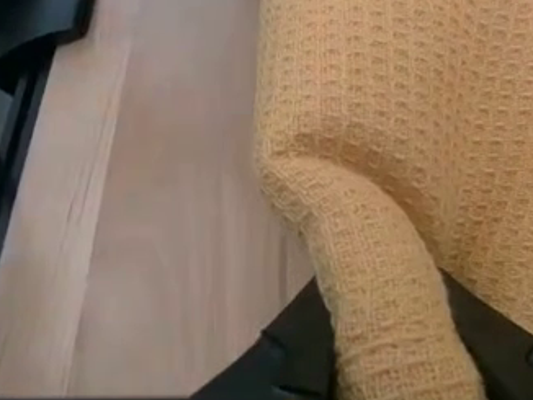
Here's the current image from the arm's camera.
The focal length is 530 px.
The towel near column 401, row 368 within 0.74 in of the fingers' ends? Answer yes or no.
no
